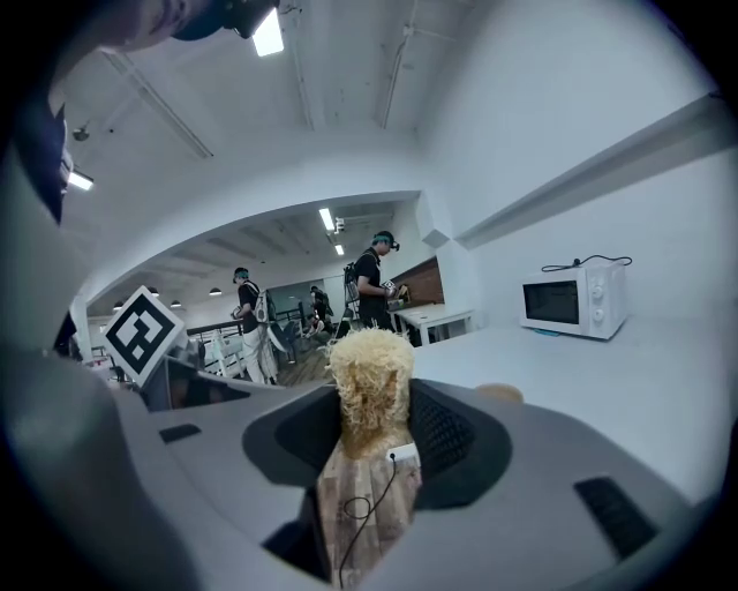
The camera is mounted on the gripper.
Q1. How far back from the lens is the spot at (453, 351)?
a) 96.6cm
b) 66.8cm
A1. b) 66.8cm

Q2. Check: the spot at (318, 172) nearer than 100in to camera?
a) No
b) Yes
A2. b) Yes

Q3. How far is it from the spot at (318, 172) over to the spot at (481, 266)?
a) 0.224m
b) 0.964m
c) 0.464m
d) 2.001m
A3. d) 2.001m

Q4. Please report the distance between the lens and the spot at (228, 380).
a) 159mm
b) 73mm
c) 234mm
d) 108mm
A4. d) 108mm

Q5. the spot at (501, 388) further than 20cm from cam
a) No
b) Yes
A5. b) Yes

